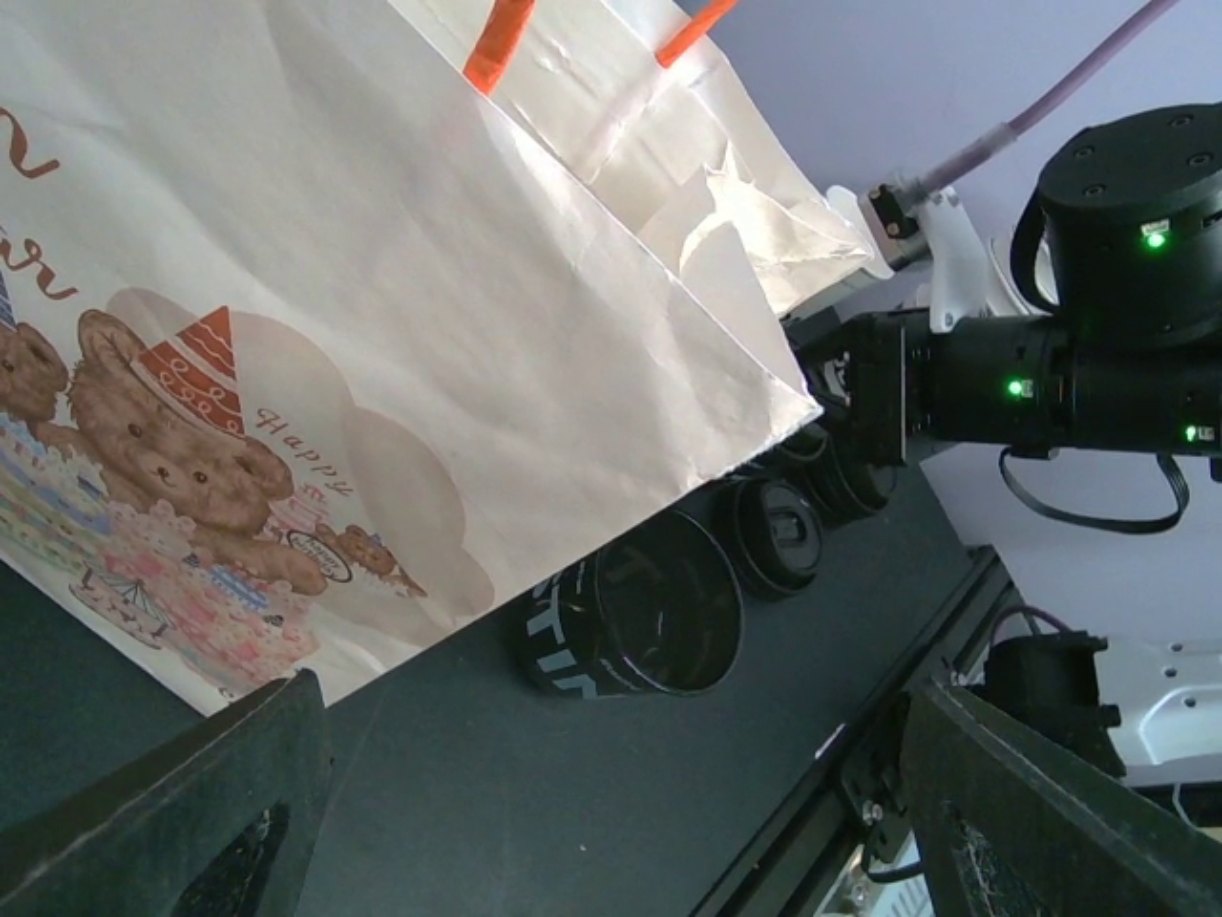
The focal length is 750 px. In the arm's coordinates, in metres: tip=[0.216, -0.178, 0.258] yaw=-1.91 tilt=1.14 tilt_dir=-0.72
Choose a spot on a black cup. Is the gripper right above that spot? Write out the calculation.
Black cup: at (642, 619)
Going straight down, the gripper lands at: (183, 845)
Gap right in the image ≈ 0.182 m
Gap up in the image ≈ 0.115 m
Image right, in the arm's axes = (cos(yaw), sin(yaw)) = (cos(-1.91), sin(-1.91)) = (-0.333, -0.943)
Image up, in the arm's axes = (-sin(yaw), cos(yaw)) = (0.943, -0.333)
Move = gap right × image right + gap up × image up = 0.182 × (-0.333, -0.943) + 0.115 × (0.943, -0.333) = (0.048, -0.210) m
New position = tip + move = (0.216, -0.178) + (0.048, -0.210) = (0.264, -0.388) m
Distance to move = √(0.048² + (-0.210)²) = 0.215 m
Lined up (within 0.02 m)? 0.215 ≥ 0.02, so no
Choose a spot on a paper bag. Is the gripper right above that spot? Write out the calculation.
Paper bag: at (346, 371)
Going straight down, the gripper lands at: (183, 845)
Gap right in the image ≈ -0.032 m, ignoring height (the point only appears right of the landing spot because of the viewpoint)
Gap up in the image ≈ 0.069 m
Image right, in the arm's axes = (cos(yaw), sin(yaw)) = (cos(-1.91), sin(-1.91)) = (-0.333, -0.943)
Image up, in the arm's axes = (-sin(yaw), cos(yaw)) = (0.943, -0.333)
Move = gap right × image right + gap up × image up = -0.032 × (-0.333, -0.943) + 0.069 × (0.943, -0.333) = (0.076, 0.007) m
New position = tip + move = (0.216, -0.178) + (0.076, 0.007) = (0.292, -0.171) m
Distance to move = √(0.076² + 0.007²) = 0.076 m
Lined up (within 0.02 m)? 0.076 ≥ 0.02, so no
